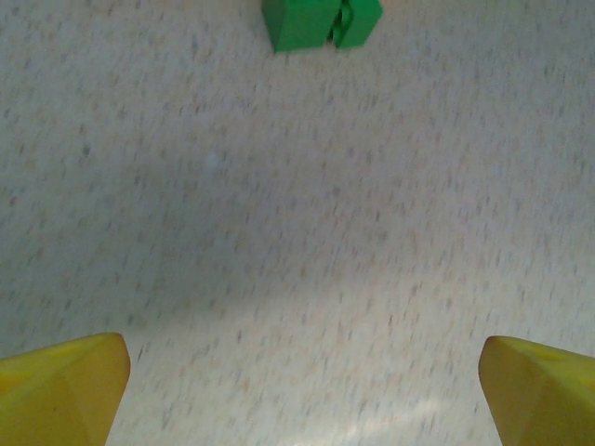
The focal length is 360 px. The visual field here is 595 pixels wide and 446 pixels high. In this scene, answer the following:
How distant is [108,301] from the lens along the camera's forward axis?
0.578 ft

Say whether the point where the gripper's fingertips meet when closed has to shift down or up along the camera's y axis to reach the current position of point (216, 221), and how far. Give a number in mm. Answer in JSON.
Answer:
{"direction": "up", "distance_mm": 35}

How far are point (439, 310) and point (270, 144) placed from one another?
0.460ft

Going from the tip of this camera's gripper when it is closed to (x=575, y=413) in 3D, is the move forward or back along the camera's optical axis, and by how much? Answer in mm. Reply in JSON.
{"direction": "back", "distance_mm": 31}

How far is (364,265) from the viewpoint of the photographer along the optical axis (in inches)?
8.24

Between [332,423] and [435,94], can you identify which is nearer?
[332,423]

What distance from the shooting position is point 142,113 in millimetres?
196

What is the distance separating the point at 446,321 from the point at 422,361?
0.028 m

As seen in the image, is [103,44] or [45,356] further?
[103,44]

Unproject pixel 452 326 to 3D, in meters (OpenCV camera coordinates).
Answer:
(0.092, 0.062, 0.215)

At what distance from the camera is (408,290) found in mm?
213

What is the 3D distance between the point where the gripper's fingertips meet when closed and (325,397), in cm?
11.5

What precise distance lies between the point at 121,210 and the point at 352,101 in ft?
0.488

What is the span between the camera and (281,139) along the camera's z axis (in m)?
0.211

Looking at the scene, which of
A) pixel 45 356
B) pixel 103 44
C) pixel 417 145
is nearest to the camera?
pixel 45 356

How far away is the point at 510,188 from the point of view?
24.2cm

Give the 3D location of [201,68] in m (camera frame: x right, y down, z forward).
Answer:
(-0.055, -0.089, 0.208)

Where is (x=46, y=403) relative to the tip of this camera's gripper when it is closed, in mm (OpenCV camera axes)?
(-47, -1, -27)

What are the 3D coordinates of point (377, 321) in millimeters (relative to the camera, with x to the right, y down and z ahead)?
(46, 56, 205)

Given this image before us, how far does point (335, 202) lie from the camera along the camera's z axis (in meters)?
0.212

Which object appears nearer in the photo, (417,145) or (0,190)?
(0,190)

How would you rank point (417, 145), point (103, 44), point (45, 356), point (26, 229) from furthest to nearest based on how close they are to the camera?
point (417, 145), point (103, 44), point (26, 229), point (45, 356)

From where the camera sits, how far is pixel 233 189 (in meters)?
0.200

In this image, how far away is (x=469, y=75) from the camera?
0.823ft

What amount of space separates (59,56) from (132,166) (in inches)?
2.83

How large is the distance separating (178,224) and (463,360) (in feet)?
0.596

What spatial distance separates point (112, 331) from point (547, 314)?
258mm
